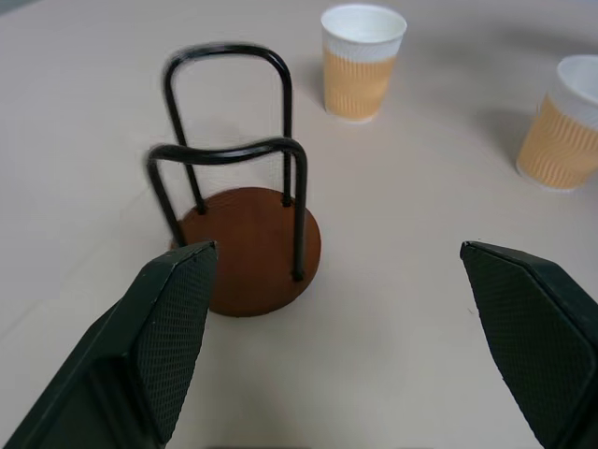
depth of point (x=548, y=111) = 10.8 inches.
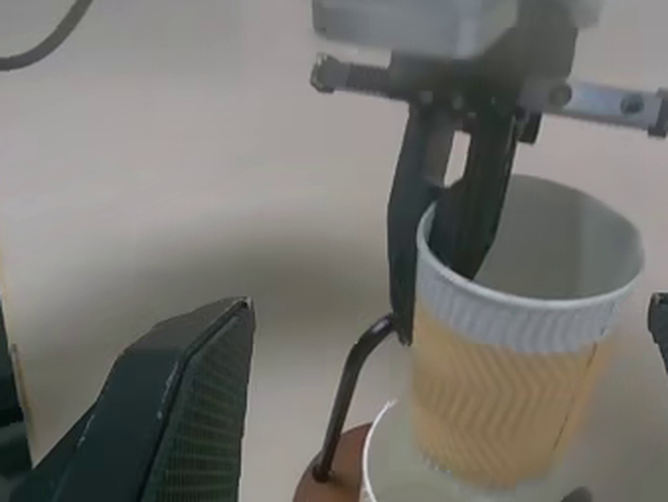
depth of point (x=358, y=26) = 7.7 inches.
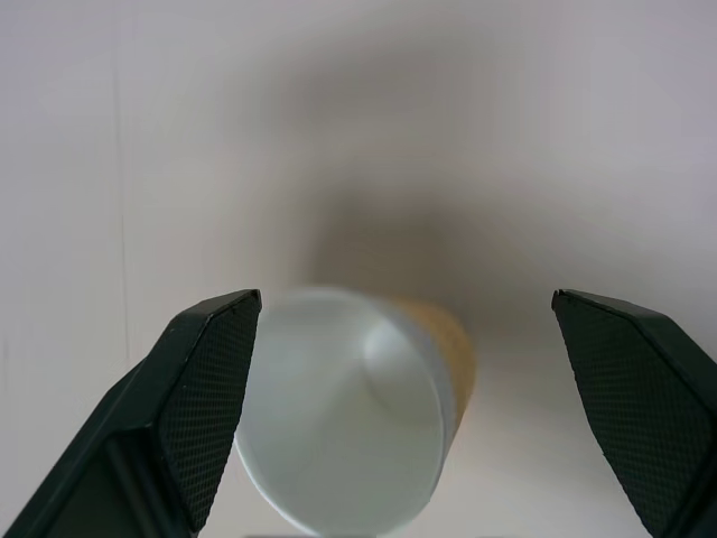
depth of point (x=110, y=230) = 12.4 inches.
